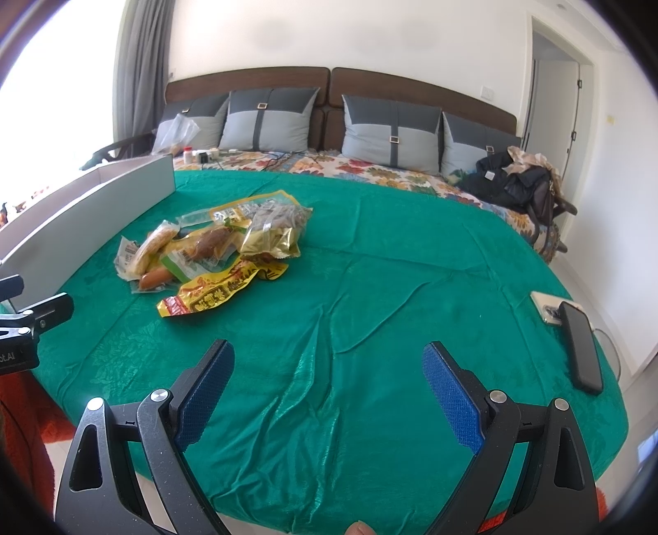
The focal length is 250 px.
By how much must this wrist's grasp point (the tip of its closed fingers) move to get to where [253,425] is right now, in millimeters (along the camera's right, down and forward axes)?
(-55, 78, 30)

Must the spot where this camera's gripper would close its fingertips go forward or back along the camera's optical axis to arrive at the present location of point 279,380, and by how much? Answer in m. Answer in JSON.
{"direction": "forward", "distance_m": 0.067}

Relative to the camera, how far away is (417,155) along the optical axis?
1238mm

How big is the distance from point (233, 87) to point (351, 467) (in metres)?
1.873

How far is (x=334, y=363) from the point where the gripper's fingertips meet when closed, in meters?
0.097

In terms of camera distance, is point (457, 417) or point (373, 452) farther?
point (373, 452)

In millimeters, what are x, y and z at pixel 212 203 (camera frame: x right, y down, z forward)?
(-236, -143, 483)

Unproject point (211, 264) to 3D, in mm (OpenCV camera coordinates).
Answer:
(-144, -10, 298)

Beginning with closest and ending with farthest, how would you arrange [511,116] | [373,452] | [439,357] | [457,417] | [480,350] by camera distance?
[457,417] < [439,357] < [373,452] < [480,350] < [511,116]

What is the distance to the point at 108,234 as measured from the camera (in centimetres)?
33.5

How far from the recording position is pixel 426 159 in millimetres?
1249

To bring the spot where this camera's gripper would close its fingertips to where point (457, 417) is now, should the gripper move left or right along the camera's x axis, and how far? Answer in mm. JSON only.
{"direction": "right", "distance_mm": 46}

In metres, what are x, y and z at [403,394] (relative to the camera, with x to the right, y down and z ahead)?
(0.067, 0.105, 0.192)

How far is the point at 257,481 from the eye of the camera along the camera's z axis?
4.86 inches

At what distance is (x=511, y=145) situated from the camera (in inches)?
44.05

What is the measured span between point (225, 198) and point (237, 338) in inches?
15.10

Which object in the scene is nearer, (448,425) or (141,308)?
(448,425)

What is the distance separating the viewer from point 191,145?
126.9cm

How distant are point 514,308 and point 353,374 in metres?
0.266

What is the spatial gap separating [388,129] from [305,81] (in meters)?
0.612

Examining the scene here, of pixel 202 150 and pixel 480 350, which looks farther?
pixel 202 150

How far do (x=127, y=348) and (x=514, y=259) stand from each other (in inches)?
25.10

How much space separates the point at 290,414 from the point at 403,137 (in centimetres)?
141.5

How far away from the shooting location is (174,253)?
0.276m

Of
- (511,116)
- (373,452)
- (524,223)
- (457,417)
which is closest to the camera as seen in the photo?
(457,417)

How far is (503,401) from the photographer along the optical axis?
0.200 ft

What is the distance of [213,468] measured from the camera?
0.125 metres
